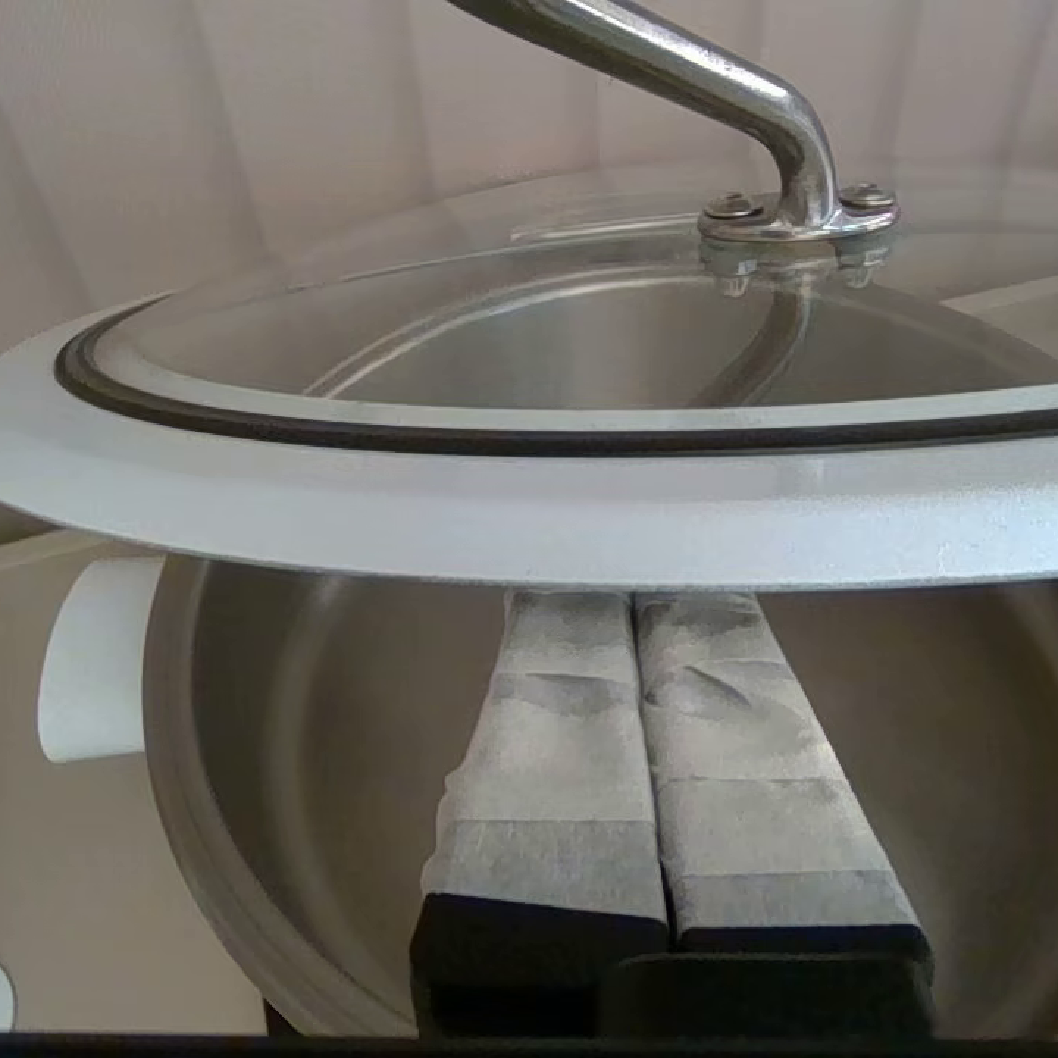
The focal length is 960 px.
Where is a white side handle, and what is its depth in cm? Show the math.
Location: (96, 648)
Edges: (86, 759), (108, 560)
Size in pixels = sqrt((108 - 86)^2 + (759 - 560)^2) = 200 px
Actual size: about 6.6 cm
Distance = focal length * actual size / size in pixels = 960 * 6.6 / 200 = 31.7 cm
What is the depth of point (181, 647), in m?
0.282
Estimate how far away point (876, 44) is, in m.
0.440
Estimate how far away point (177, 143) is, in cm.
39.6
